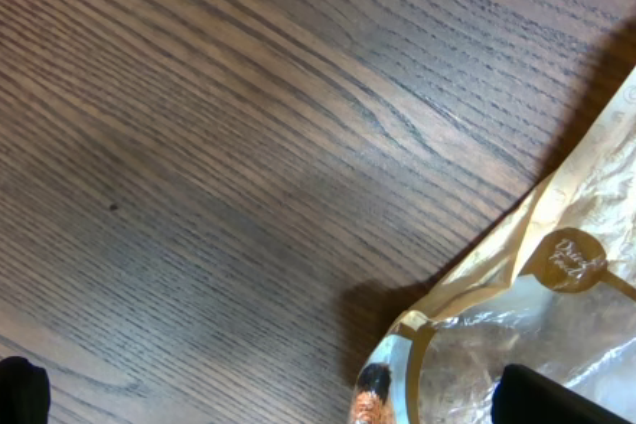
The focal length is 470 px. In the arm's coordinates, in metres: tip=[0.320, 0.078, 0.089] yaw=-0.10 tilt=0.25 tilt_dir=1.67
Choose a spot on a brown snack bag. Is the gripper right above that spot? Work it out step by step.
Brown snack bag: at (583, 297)
Where the gripper would land: (276, 252)
Error right in the picture ≈ 0.106 m
Error up in the picture ≈ -0.004 m
Picture right, in the arm's axes = (cos(yaw), sin(yaw)) = (cos(-0.10), sin(-0.10)) = (0.995, -0.100)
Picture up, in the arm's axes = (-sin(yaw), cos(yaw)) = (0.100, 0.995)
Move = error right × picture right + error up × picture up = 0.106 × (0.995, -0.100) + (-0.004) × (0.100, 0.995) = (0.105, -0.015) m
Goal = tip + move = (0.320, 0.078) + (0.105, -0.015) = (0.425, 0.063) m
Length of the move = √(0.105² + (-0.015)²) = 0.106 m
Lined up (within 0.02 m)? 0.106 ≥ 0.02, so no
